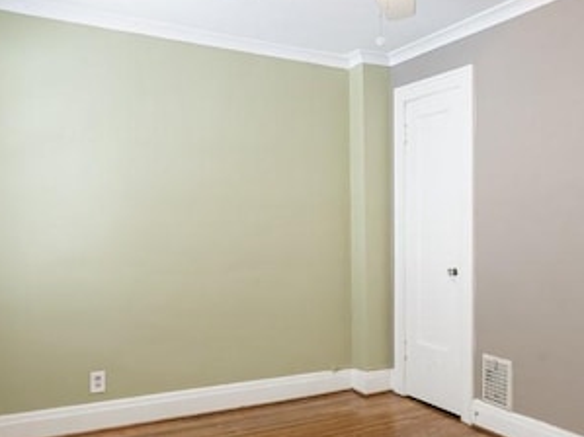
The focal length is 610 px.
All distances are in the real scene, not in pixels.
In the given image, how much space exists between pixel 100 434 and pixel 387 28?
117 inches

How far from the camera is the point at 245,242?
13.5 ft

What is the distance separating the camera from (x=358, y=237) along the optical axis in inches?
171

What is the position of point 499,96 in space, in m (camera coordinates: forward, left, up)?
(3.40, -1.20, 0.70)

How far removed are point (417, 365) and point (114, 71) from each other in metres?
2.69

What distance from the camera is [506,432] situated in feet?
10.7

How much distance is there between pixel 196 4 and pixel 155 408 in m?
2.40

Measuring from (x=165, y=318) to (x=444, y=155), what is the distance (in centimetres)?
205

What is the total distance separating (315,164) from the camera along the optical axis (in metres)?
4.34

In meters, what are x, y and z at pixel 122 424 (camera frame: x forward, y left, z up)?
(3.74, 0.99, -1.23)

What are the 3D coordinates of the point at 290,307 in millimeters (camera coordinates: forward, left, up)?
(4227, -2, -619)

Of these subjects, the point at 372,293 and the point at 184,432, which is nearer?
the point at 184,432

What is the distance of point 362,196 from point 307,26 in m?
1.22

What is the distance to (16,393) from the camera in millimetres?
3535

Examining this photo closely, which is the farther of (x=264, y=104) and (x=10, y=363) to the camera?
(x=264, y=104)

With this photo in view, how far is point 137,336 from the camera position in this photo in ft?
12.5

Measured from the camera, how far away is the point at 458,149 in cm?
373

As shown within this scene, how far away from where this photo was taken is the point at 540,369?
10.1 ft

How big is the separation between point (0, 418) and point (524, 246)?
118 inches

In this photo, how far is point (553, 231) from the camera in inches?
119
